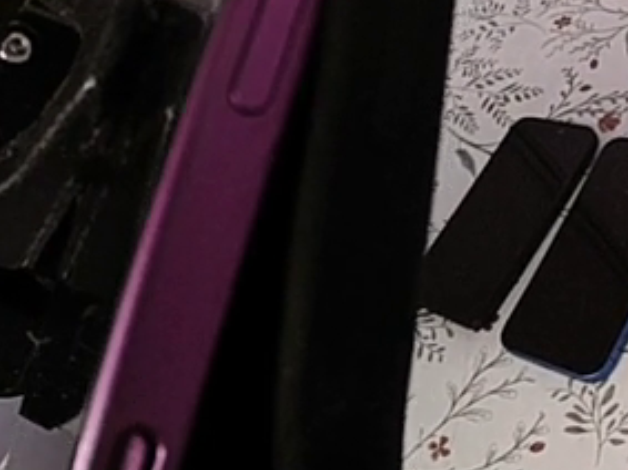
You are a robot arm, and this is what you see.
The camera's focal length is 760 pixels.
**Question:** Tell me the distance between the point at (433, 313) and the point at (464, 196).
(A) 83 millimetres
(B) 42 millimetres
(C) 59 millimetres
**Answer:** (A)

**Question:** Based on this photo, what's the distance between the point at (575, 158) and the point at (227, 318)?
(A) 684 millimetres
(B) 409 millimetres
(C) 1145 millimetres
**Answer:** (B)

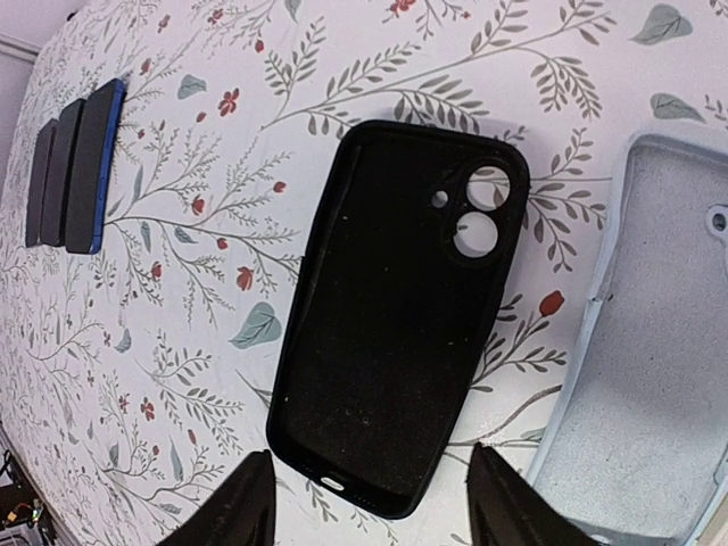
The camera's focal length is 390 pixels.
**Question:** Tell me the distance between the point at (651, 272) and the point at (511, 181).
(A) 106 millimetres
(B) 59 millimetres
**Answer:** (B)

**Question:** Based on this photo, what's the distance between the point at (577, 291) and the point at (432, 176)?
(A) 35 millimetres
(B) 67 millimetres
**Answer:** (B)

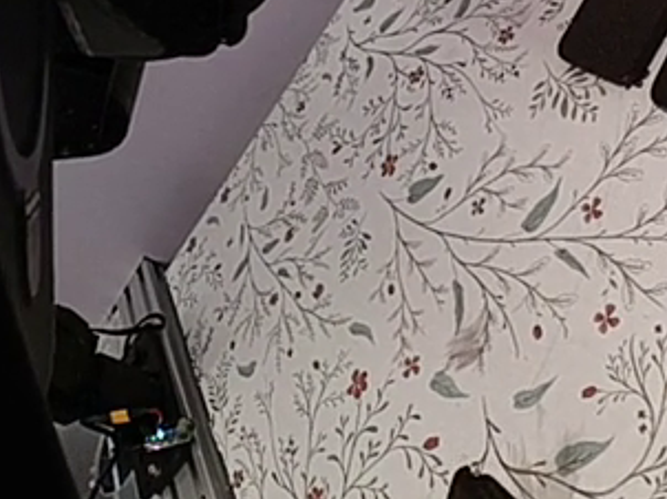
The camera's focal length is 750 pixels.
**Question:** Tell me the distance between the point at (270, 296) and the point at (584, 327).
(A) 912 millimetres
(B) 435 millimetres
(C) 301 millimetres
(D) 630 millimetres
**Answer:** (C)

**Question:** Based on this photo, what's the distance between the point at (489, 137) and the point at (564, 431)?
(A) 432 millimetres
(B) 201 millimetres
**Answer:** (B)

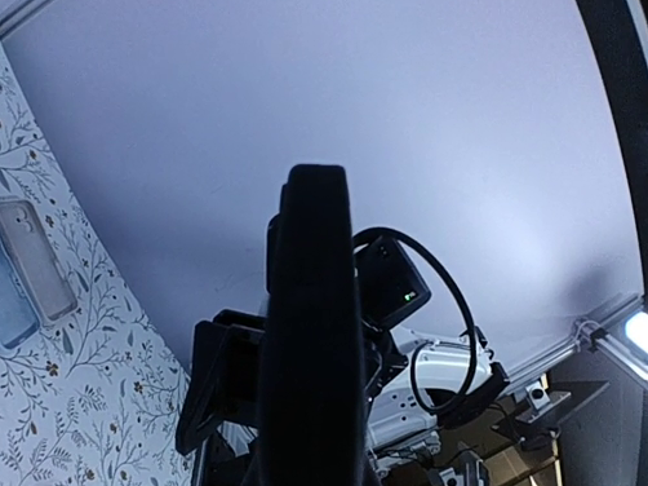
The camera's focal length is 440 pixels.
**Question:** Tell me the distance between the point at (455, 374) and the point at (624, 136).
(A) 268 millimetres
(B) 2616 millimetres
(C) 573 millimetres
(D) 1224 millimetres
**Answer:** (B)

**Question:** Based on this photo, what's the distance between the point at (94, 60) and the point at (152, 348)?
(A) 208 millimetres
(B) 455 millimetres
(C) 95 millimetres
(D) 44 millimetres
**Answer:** (B)

